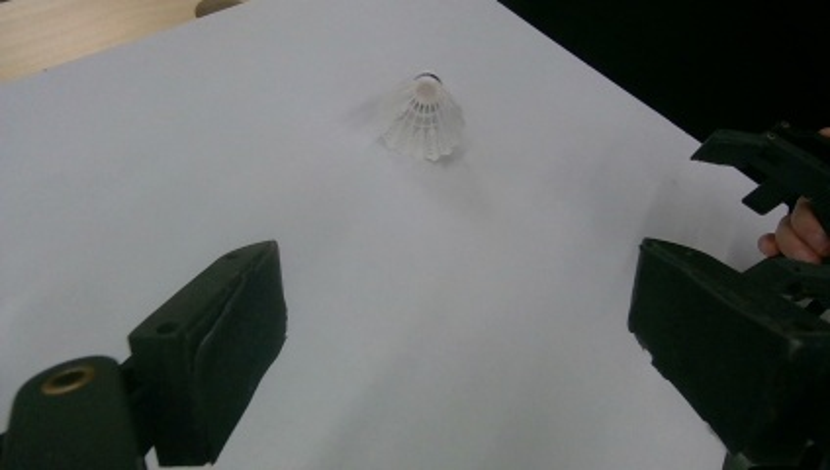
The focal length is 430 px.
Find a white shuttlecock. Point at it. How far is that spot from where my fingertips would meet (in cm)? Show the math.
Where the fingertips would meet: at (451, 263), depth ≈ 11.4 cm
White shuttlecock: at (421, 112), depth ≈ 35.0 cm
Ahead = object depth - fingertip depth = 35.0 - 11.4 = 23.6 cm
Right of the fingertips ≈ -0.4 cm
Down from the fingertips ≈ -10.8 cm
Total distance = √(ahead² + right² + down²) = √(23.6² + (-0.4)² + (-10.8)²) = 26.0 cm
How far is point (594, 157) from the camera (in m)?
0.384
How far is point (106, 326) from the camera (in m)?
0.215
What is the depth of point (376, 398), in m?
0.235
